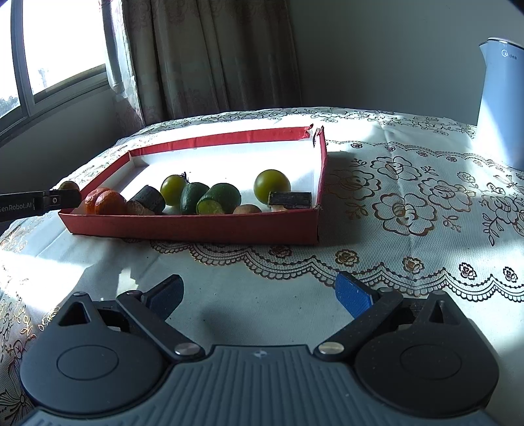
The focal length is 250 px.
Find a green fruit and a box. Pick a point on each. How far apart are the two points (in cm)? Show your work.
Green fruit: at (270, 181), depth ~ 22.2 cm
Box: at (233, 159), depth ~ 33.5 cm
Offset in the image plane ~ 6.7 cm
Depth offset = 33.5 - 22.2 = 11.3 cm
Straight-line distance = sqrt(offset in the image plane**2 + depth offset**2) = sqrt(6.7**2 + 11.3**2) = 13.1 cm
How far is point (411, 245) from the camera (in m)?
0.168
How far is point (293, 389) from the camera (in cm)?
4.4
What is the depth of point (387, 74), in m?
0.840
